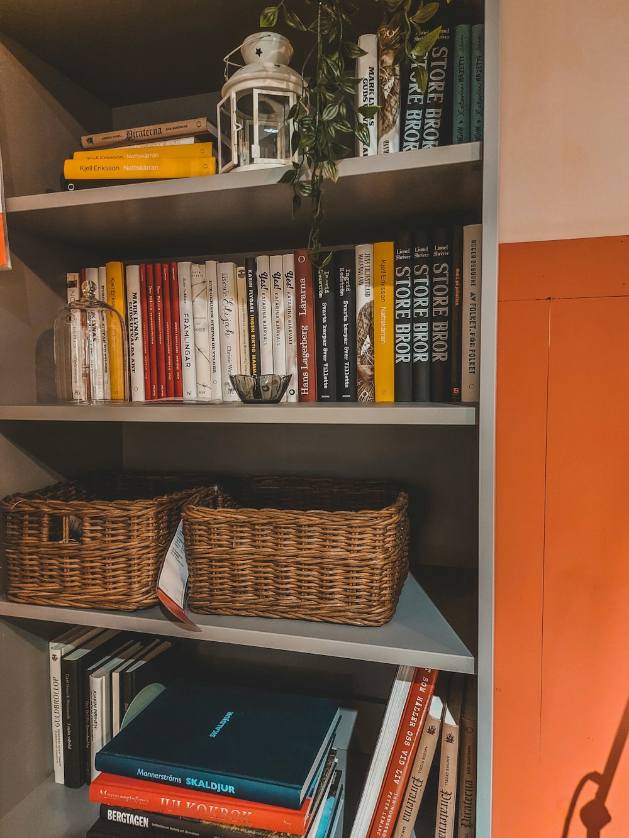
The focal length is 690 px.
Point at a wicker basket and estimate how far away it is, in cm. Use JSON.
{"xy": [298, 550], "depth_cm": 81.1}
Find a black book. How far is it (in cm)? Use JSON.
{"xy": [440, 316], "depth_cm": 86.6}
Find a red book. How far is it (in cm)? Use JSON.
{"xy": [306, 329], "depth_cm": 92.6}
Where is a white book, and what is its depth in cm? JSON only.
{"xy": [470, 312], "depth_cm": 83.8}
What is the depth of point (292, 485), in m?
1.049
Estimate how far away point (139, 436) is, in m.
1.176
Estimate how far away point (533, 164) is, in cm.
98.0
